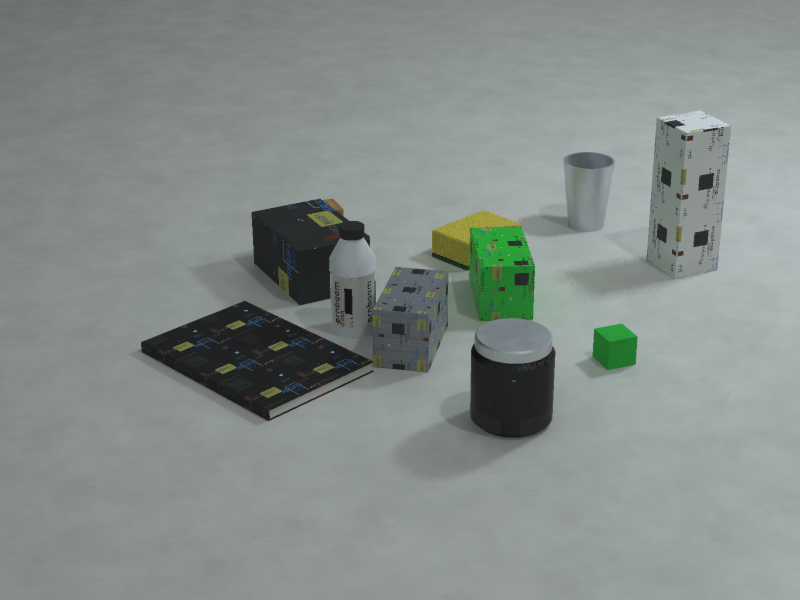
Q: So how far away from us is the bottle at <352, 283> in this picture?
A: 1.7 metres.
Q: How broad is the box at <687, 193>?
A: 0.1 metres.
Q: Give me the longest visible dimension of the box at <687, 193>.
A: 0.2 metres.
